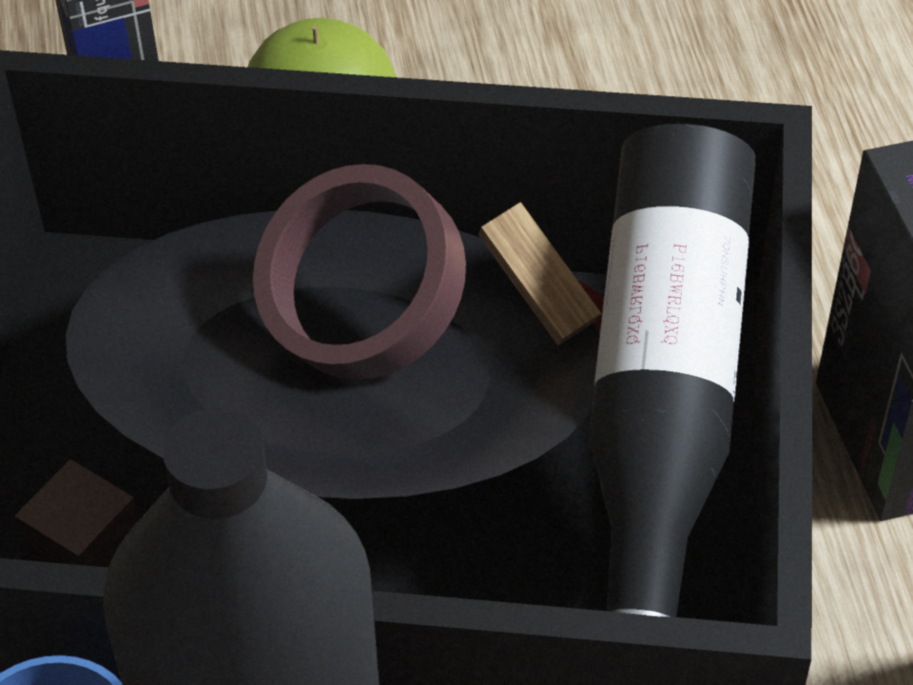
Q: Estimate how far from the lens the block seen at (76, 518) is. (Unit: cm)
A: 92.8 centimeters
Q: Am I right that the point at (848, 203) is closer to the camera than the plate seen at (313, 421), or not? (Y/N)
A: N
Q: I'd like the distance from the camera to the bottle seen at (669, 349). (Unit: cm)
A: 86.5 centimeters
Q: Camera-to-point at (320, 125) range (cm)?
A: 100.3 centimeters
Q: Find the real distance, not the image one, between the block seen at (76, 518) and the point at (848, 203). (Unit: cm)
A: 44.4 centimeters
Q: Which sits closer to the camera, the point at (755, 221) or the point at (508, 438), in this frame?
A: the point at (508, 438)
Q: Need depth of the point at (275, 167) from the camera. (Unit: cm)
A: 103.0 centimeters
